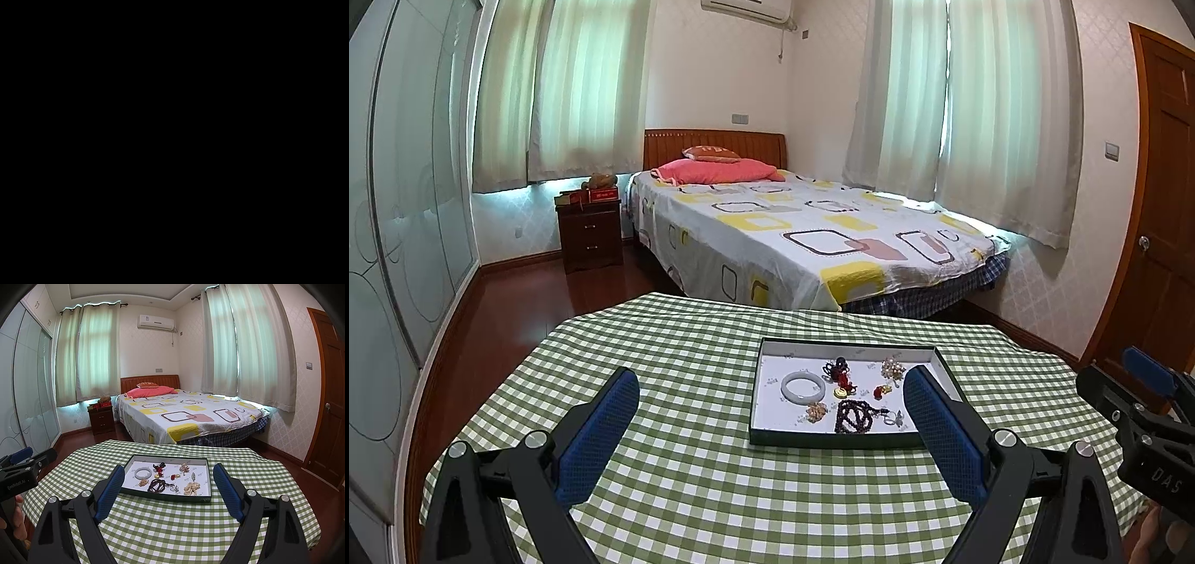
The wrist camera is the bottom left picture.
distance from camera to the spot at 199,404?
Around 1421 millimeters
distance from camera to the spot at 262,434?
Around 1496 millimeters
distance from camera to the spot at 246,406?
Around 1398 millimeters
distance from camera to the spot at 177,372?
Around 2987 millimeters
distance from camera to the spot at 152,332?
Around 2371 millimeters
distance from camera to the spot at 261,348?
Around 1084 millimeters
